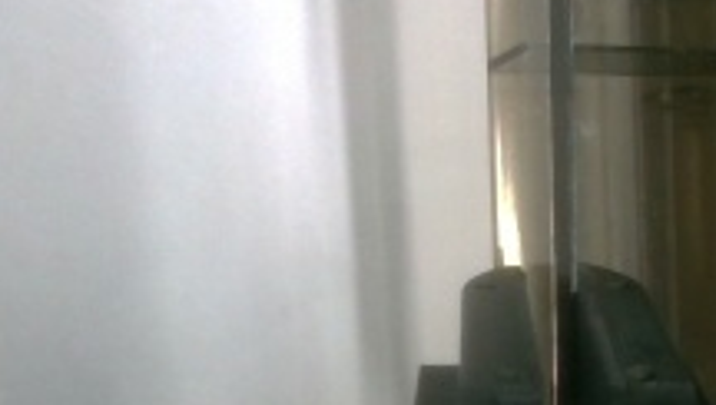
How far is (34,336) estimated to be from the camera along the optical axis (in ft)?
0.472

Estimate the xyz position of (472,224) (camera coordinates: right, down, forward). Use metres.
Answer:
(0.026, 0.005, 0.158)

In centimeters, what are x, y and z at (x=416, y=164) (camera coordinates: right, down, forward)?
(1.3, -0.8, 15.6)

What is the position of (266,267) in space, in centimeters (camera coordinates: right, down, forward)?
(-1.8, 1.3, 15.1)

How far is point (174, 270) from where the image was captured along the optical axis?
0.148 m

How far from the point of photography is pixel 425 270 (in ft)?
0.514

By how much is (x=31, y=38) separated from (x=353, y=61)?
0.057 m

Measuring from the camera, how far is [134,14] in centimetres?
14.6

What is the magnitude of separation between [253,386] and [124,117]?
5.8cm

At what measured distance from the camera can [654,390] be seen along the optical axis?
6.8 centimetres

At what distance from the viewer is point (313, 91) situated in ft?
0.498

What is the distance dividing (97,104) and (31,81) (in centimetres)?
1.1

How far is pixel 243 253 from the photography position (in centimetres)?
15.0

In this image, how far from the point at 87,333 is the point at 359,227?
0.056m

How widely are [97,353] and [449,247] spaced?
0.073m

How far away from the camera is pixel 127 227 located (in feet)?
0.480

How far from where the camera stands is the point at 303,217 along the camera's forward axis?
152mm

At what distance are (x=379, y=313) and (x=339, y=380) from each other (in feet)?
0.054
